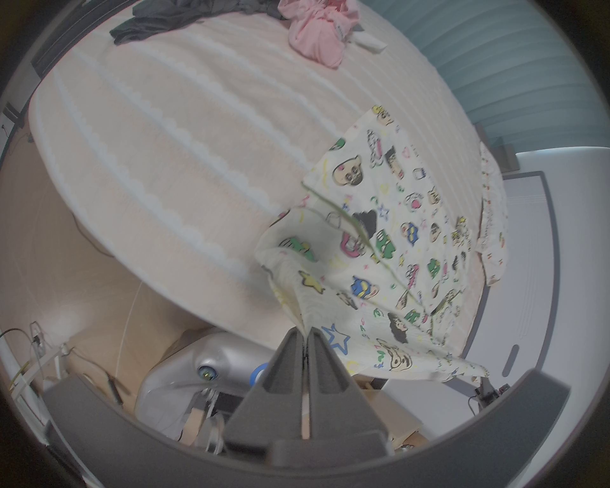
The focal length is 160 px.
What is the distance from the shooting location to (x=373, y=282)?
0.235m

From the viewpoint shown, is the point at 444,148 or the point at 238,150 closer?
the point at 238,150

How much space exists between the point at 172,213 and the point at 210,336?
1.132ft

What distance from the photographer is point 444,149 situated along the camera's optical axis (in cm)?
35.9

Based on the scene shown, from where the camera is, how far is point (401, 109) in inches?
10.99

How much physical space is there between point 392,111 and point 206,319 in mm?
487

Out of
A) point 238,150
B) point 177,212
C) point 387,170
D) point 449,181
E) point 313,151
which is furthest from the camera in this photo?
point 449,181

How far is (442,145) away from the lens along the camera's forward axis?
353 mm

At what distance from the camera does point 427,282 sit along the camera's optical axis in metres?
0.298

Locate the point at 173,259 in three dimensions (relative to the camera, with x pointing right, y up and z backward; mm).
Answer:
(-136, -16, -144)

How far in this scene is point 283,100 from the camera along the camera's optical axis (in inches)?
7.15

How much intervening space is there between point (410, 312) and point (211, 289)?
0.347 m

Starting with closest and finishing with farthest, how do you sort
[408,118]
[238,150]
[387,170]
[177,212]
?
1. [177,212]
2. [238,150]
3. [387,170]
4. [408,118]

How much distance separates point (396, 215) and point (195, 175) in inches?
11.53

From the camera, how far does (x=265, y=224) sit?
179 millimetres

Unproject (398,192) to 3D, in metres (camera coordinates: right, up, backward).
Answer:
(0.166, 0.091, -0.258)

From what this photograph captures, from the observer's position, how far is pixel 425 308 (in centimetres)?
30.3

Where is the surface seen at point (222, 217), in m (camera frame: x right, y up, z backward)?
(-0.085, 0.028, -0.161)

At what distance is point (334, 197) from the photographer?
0.654ft

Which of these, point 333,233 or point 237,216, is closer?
point 237,216

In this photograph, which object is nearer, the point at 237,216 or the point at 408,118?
the point at 237,216

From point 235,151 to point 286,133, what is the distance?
0.068 m

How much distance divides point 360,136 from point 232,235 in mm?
226
